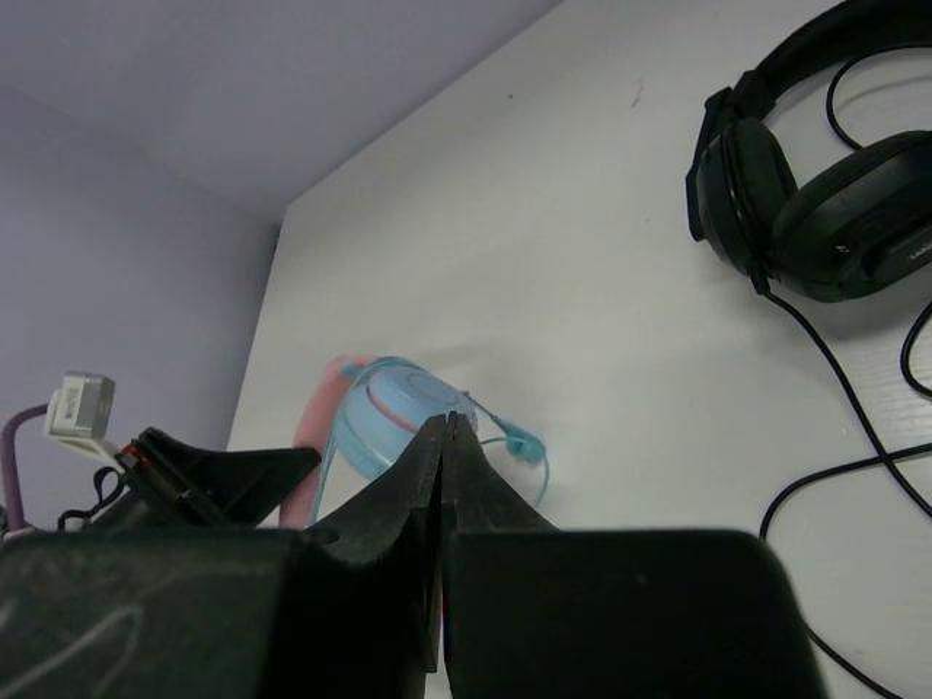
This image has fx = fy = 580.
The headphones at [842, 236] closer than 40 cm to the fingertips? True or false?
True.
